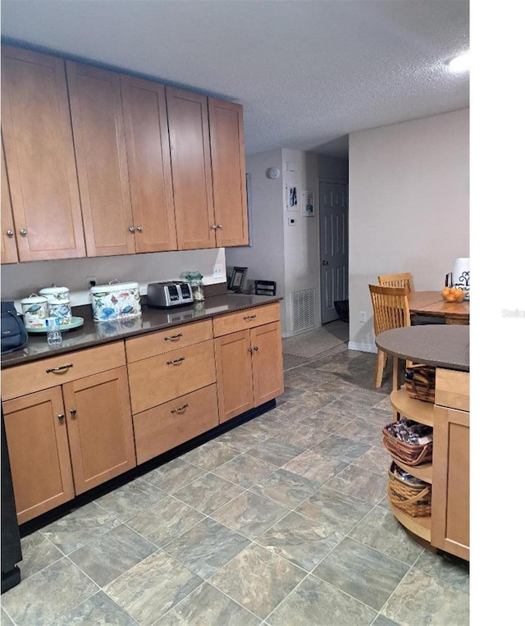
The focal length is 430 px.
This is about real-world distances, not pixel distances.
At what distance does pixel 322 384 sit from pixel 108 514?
218 cm

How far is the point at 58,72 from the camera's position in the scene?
2.26m

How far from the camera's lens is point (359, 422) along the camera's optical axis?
10.0 feet

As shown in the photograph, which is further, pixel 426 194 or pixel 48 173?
pixel 426 194

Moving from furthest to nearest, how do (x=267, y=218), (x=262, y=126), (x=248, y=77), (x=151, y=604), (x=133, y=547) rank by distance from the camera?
(x=267, y=218) > (x=262, y=126) > (x=248, y=77) > (x=133, y=547) > (x=151, y=604)

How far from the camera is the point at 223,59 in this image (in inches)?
96.2

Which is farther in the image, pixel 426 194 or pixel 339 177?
pixel 339 177

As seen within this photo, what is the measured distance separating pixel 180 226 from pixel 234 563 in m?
2.05

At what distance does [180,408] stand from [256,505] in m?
0.77

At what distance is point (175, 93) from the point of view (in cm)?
282

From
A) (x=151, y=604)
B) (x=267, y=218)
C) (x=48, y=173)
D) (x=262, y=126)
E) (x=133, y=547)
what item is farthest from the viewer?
(x=267, y=218)

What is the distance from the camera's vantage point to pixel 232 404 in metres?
3.00

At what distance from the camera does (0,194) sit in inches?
81.1

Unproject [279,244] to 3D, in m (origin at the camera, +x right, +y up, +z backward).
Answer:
(0.21, 0.85, -5.38)

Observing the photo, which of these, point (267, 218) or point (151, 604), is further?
point (267, 218)

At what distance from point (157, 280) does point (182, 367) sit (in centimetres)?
89

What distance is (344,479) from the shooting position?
2.36 meters

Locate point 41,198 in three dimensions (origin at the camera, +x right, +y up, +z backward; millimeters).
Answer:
(-1152, 594, -2232)

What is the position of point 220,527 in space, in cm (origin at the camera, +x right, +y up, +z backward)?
(-20, -101, -201)

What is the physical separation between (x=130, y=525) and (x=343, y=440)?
1.40 m

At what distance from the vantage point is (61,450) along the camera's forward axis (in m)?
2.07

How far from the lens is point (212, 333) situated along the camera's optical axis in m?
2.81

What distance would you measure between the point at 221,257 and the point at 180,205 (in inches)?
33.2
